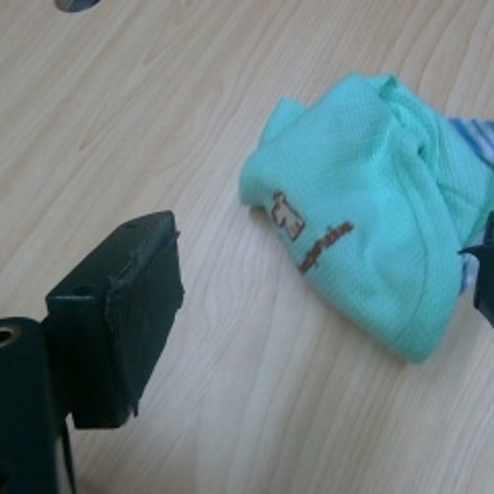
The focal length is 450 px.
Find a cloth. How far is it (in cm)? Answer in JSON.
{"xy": [363, 206], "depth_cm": 20.0}
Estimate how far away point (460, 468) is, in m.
0.19
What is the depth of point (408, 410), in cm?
20.1
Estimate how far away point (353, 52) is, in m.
0.28
